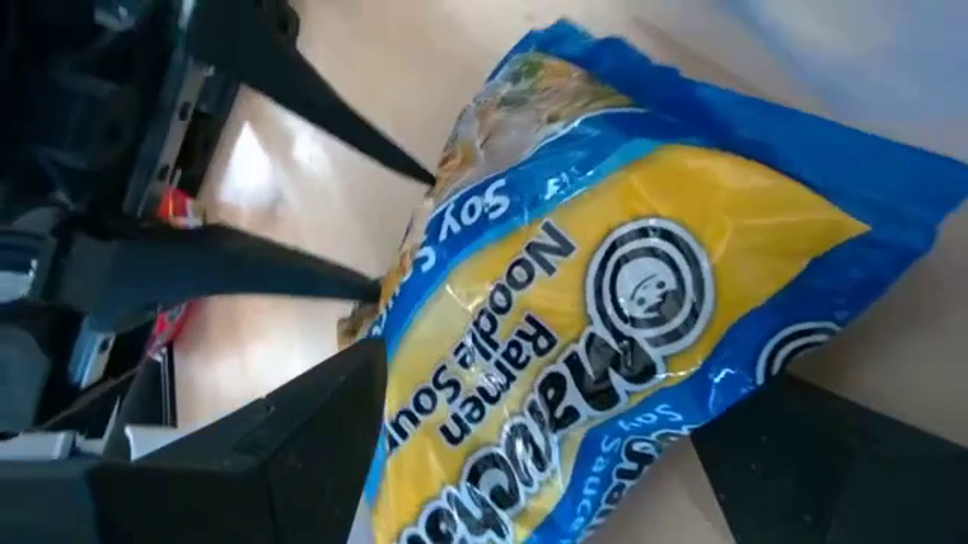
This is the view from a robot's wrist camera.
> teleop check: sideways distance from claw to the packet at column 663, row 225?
Right 1.9 cm.
